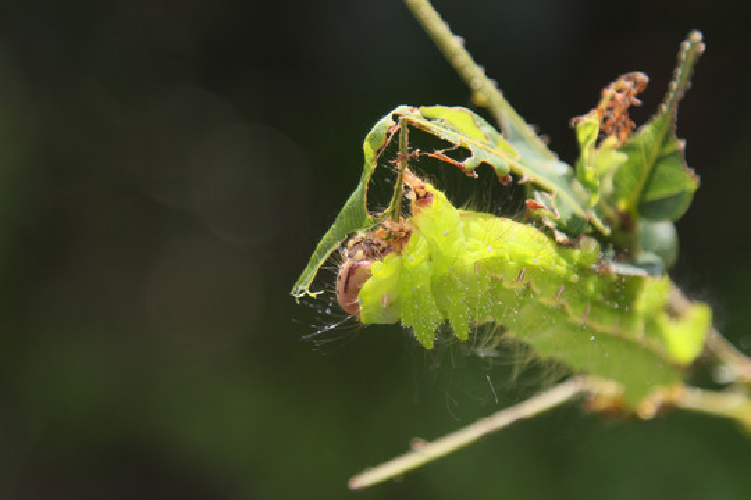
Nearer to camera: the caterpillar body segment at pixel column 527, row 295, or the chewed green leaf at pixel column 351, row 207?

chewed green leaf

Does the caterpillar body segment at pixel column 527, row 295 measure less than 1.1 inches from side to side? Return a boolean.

true

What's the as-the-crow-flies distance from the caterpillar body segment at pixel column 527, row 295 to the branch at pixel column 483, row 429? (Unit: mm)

21

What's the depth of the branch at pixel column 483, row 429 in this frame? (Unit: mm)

175

